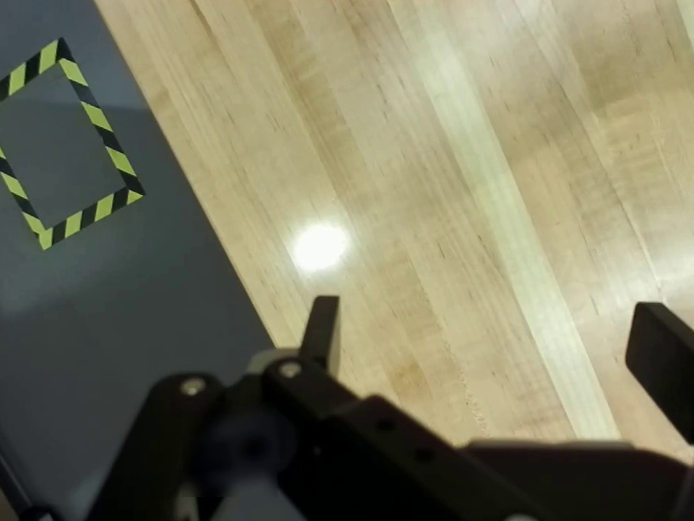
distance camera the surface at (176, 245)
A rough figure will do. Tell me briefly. 165 centimeters.
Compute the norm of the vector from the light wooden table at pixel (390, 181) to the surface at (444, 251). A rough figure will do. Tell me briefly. Best guess: 6 centimeters.
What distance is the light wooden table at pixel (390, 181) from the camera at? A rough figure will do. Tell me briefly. About 34 centimeters.
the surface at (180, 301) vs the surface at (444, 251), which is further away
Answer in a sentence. The surface at (180, 301) is farther.
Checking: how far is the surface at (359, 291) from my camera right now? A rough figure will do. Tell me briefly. Approximately 36 centimeters.
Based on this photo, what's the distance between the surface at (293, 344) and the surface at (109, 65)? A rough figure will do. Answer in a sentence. They're about 144 centimeters apart.
